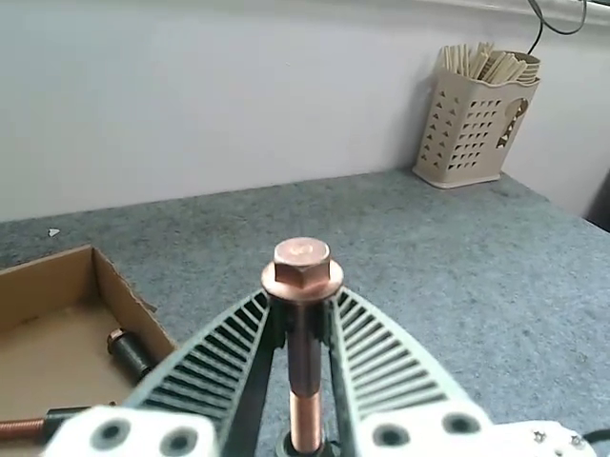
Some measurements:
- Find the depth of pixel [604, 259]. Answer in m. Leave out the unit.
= 0.557
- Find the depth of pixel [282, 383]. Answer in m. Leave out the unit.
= 0.319
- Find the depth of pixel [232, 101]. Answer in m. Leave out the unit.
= 0.483
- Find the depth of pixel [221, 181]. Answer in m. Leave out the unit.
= 0.532
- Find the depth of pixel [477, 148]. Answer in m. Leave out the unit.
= 0.654
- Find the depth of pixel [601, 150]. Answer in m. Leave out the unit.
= 1.017
